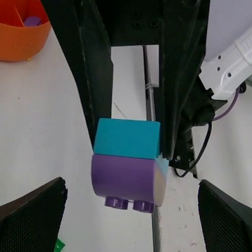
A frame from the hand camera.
Measured along its longest side, the teal brick at [126, 137] is about 32 millimeters.
For the teal brick at [126, 137], the width is 18 millimeters.
The teal brick at [126, 137] has a depth from the camera of 134 millimeters.
